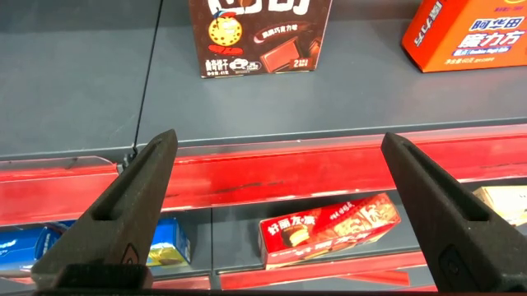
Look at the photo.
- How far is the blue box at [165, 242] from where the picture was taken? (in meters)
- 0.43 meters
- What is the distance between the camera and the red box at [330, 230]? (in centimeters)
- 45 centimeters
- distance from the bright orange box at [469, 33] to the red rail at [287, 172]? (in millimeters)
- 165 millimeters
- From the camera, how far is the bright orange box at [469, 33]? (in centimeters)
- 19 centimeters
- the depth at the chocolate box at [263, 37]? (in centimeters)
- 18 centimeters
